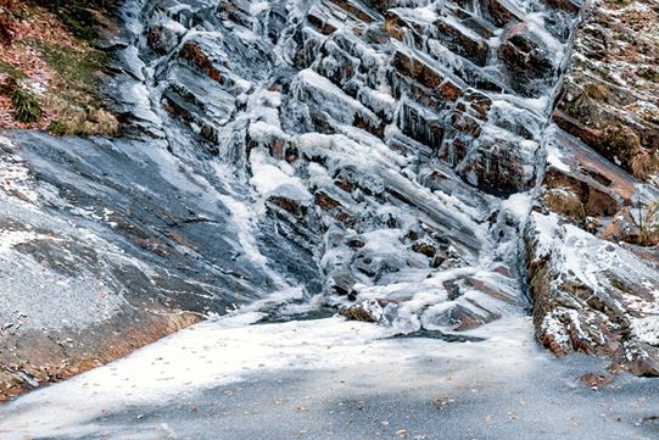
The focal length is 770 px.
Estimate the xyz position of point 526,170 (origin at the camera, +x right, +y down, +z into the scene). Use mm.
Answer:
(3927, -990, 14691)

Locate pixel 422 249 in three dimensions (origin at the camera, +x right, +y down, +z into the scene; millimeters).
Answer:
(1665, 501, 13314)

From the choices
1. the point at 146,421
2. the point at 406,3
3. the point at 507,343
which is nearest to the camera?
the point at 146,421

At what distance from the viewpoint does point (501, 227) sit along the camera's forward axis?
1369 centimetres

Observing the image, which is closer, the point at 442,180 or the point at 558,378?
the point at 558,378

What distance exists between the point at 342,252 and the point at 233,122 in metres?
4.26

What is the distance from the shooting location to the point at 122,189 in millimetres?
13372

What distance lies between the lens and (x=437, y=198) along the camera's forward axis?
14.4 meters

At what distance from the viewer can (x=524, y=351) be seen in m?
9.95

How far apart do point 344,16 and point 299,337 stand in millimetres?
9928

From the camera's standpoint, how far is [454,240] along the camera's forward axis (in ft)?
44.3

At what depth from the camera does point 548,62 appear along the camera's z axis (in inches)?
689

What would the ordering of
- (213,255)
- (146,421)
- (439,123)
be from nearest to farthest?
(146,421), (213,255), (439,123)

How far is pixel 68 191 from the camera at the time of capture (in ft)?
41.0

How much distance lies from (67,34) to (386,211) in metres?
7.50

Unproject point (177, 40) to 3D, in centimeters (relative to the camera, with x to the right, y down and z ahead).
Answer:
(-317, -397, 1786)

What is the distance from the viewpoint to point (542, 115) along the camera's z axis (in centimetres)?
1606

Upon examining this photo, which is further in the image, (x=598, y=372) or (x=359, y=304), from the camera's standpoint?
(x=359, y=304)

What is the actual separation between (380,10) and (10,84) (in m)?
8.52

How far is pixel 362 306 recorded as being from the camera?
38.4ft

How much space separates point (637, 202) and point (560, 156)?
5.77ft

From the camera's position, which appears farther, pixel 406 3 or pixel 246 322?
pixel 406 3

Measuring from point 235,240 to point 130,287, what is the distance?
8.35 feet
